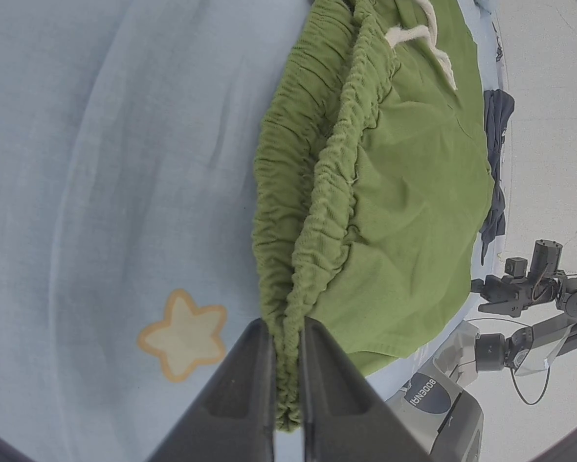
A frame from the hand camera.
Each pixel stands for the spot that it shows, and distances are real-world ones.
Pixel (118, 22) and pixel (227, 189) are 69 millimetres apart.
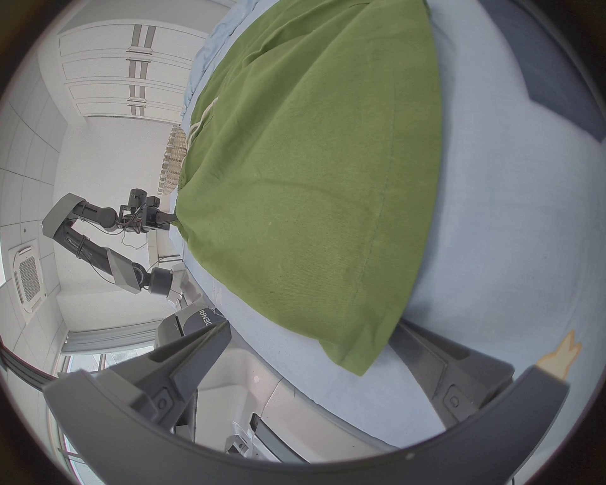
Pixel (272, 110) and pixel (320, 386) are 219 millimetres apart.
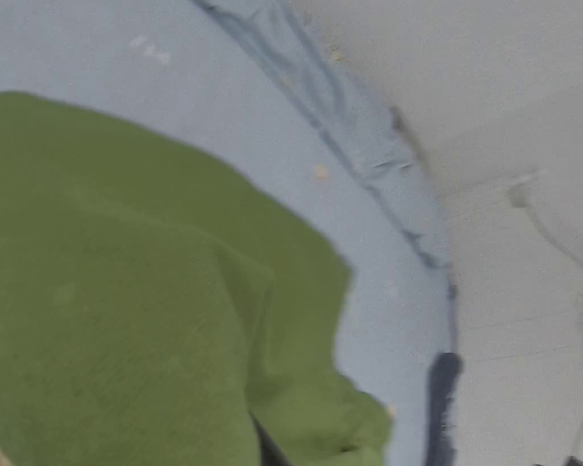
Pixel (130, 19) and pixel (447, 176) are 1772 millimetres apart.
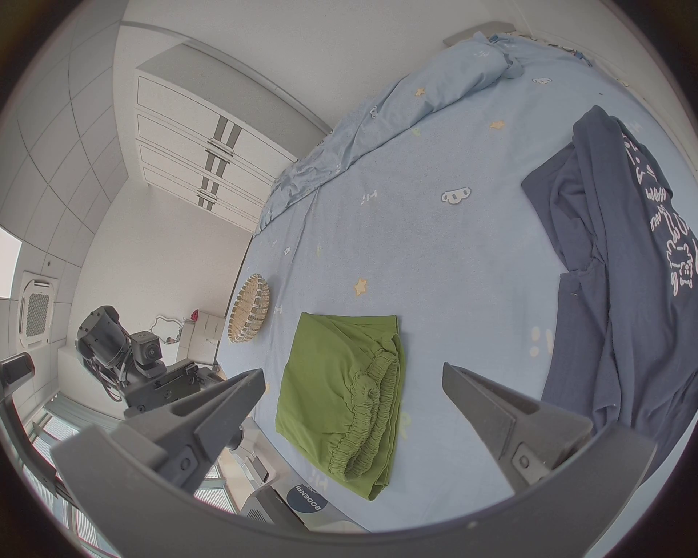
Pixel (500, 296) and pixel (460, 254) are 83 millimetres apart.
